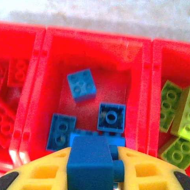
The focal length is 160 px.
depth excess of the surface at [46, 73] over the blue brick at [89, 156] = 100 mm
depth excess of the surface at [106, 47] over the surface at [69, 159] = 120 mm
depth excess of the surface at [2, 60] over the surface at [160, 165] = 166 mm
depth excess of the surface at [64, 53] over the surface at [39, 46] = 38 mm
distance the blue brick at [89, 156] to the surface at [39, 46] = 144 mm
